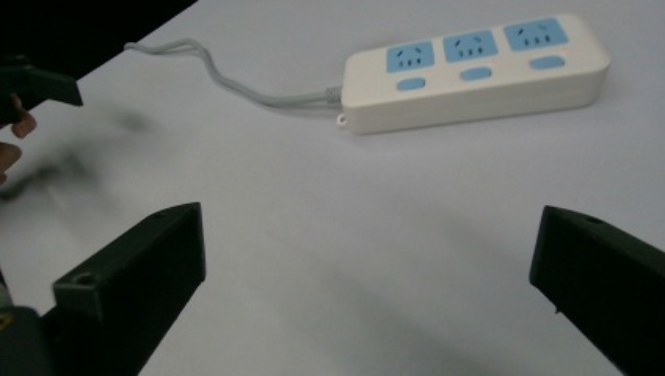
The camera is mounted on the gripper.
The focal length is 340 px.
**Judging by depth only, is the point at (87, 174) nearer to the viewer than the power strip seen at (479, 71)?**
no

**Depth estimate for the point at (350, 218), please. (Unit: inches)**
Roughly 8.4 inches from the viewpoint.

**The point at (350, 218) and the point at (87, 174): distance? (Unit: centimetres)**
Estimated: 28.2 centimetres.

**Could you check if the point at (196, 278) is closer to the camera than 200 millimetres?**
yes

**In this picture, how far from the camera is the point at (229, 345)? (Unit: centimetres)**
About 18.7 centimetres from the camera.

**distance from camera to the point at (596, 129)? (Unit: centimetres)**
Maybe 20.2 centimetres.

